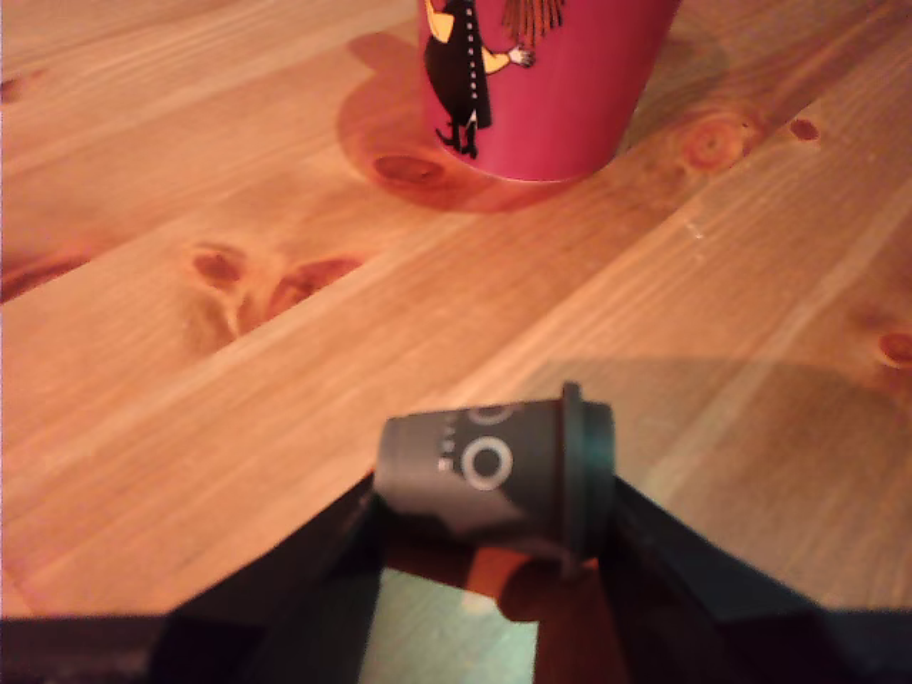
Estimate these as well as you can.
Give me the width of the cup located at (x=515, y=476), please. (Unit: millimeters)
Around 25 millimeters, I'd say.
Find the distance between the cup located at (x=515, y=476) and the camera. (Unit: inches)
About 4 inches from the camera.
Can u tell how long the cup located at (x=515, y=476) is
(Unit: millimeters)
Best guess, 43 millimeters.
